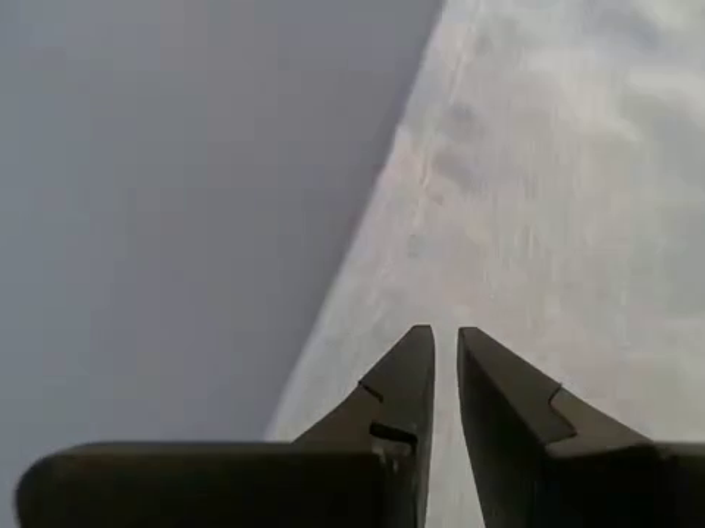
The surface at column 107, row 420 is at a depth of 16.7 cm.
Of the two, the surface at column 479, row 275 and the surface at column 178, row 147, the one nearest the camera is the surface at column 479, row 275.
Of the surface at column 501, row 420 and the surface at column 107, row 389, the one nearer the lens is the surface at column 501, row 420.
